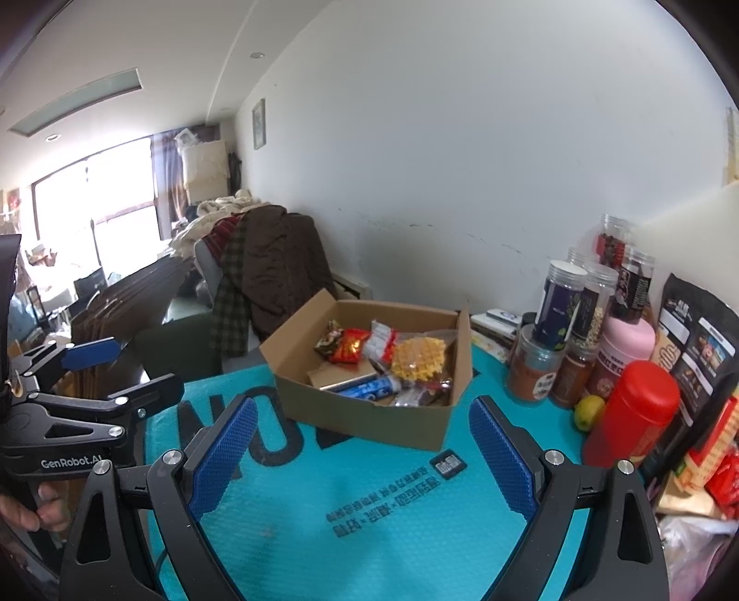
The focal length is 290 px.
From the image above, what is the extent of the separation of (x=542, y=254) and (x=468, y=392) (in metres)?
0.322

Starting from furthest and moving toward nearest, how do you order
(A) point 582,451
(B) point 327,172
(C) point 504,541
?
(B) point 327,172 > (A) point 582,451 > (C) point 504,541

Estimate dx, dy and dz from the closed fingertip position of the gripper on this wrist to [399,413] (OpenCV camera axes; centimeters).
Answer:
(3.9, 7.5, 17.8)

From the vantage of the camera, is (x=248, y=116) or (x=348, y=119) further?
(x=248, y=116)

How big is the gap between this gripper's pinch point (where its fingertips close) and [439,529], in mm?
234

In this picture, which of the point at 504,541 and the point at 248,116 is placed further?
the point at 248,116

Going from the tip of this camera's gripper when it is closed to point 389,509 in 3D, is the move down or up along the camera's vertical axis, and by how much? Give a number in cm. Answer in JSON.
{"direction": "down", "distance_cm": 18.0}

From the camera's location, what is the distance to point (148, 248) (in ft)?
9.057

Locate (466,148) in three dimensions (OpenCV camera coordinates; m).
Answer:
(0.240, -0.393, 0.555)

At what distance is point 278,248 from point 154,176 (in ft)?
9.966

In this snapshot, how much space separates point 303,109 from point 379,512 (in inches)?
60.50

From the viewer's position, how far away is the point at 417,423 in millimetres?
311

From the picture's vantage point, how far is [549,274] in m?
0.316

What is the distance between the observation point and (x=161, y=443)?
0.313m

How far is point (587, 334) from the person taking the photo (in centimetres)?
31.0

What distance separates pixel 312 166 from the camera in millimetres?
1198

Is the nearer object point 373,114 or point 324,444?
point 324,444

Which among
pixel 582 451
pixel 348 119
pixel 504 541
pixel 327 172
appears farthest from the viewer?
pixel 327 172

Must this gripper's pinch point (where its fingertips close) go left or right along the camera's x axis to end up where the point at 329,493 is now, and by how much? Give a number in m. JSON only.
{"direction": "left", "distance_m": 0.042}

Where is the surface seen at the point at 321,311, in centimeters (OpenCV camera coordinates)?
(-7.5, -0.7, 49.4)

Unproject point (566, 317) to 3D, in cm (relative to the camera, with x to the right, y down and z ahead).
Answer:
(26.5, 0.3, 30.5)

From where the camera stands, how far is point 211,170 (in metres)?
2.374

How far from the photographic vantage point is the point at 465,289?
700 mm

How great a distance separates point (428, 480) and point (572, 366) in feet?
0.895

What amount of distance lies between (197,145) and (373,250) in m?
2.606

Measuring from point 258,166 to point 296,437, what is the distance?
7.174ft

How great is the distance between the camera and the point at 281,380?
1.147ft
